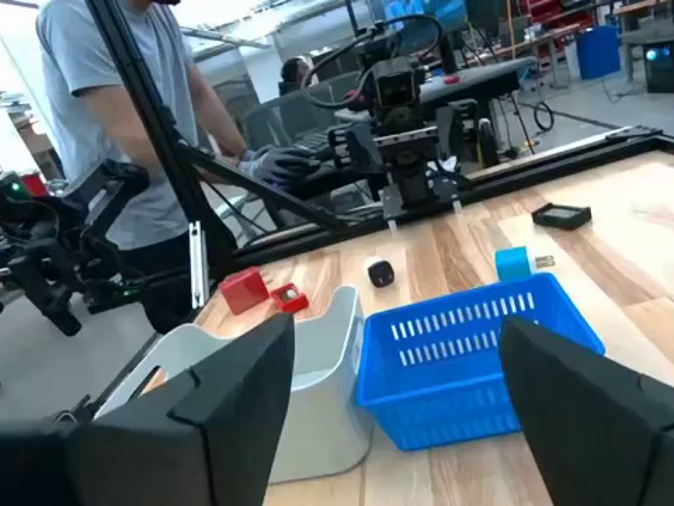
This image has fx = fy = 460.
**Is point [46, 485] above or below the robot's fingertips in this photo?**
Below

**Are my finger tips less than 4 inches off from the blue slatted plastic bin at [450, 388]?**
No

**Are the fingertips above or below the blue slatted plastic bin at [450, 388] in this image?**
Above

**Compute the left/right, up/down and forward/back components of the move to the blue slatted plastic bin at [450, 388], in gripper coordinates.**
Right 1.9 inches, down 4.8 inches and forward 5.5 inches

